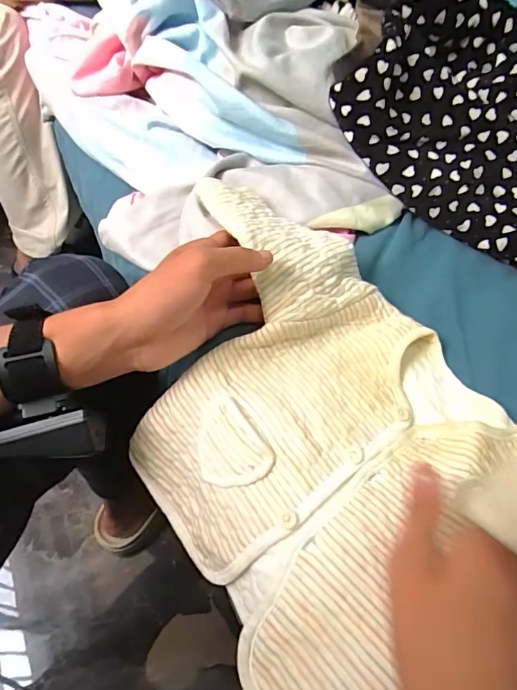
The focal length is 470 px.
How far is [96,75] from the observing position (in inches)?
23.38

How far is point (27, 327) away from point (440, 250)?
39.0cm

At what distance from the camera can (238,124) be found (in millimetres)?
501

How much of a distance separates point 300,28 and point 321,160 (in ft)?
0.552

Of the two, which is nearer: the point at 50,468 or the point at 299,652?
the point at 299,652

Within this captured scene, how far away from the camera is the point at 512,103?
19.00 inches

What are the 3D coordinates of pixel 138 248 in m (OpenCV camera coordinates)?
(-0.114, -0.093, 0.453)

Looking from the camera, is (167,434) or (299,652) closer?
(299,652)

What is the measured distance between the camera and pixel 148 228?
46.2 centimetres

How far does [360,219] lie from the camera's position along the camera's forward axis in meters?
0.478

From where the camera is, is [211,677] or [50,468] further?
[211,677]

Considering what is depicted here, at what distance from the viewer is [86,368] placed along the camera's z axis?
323mm

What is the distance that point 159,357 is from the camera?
1.118 feet

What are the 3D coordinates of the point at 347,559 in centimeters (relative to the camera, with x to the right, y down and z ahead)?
(5.7, 13.4, 29.8)

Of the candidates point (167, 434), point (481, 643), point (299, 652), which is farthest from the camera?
point (167, 434)

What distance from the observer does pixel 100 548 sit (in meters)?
0.778

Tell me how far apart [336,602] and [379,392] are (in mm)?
152

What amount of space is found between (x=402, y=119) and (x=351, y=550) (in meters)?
0.421

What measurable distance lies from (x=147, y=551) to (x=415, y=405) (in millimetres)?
577

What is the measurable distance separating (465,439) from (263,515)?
0.153 meters

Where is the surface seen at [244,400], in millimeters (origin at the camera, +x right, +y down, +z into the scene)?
(-9, 41, 354)

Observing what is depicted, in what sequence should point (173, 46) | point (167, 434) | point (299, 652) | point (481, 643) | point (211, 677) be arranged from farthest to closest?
point (211, 677) > point (173, 46) > point (167, 434) > point (299, 652) > point (481, 643)

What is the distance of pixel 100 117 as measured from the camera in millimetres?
569
